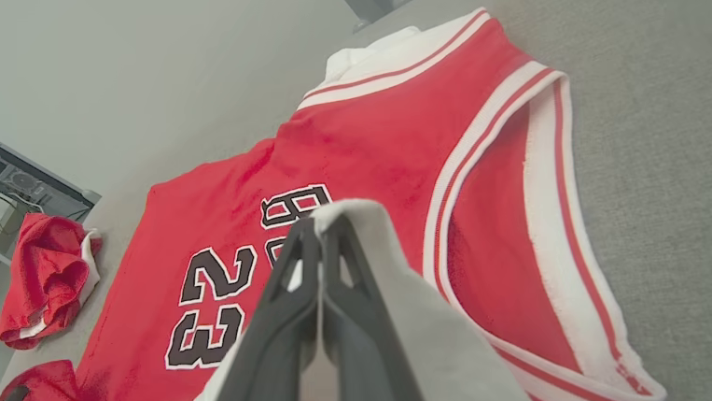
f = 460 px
Input: In the real world, how long is the red fabric at (48, 271) (cm)? Format: JSON
Output: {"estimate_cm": 13.3}
Input: Depth of the red fabric at (48, 271) from the viewer (cm)? Format: JSON
Output: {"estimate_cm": 44.5}
Input: Find the depth of the garment at (429, 131). Give it in cm. Format: JSON
Output: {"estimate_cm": 25.8}
